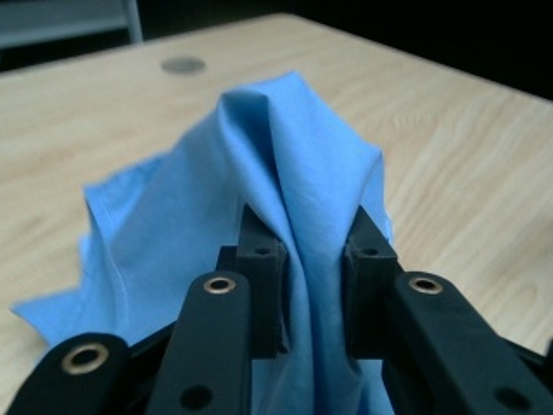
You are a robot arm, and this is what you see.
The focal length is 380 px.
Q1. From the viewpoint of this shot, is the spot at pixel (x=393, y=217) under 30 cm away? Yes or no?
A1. yes

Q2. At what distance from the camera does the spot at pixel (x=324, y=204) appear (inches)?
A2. about 3.4 in

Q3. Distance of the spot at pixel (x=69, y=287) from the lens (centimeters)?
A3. about 18.7 cm

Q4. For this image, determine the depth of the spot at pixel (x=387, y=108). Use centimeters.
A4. about 36.7 cm

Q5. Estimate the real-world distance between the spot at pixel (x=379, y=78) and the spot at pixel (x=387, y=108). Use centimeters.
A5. about 7.0 cm

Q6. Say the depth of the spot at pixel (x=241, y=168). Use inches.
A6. about 3.6 in

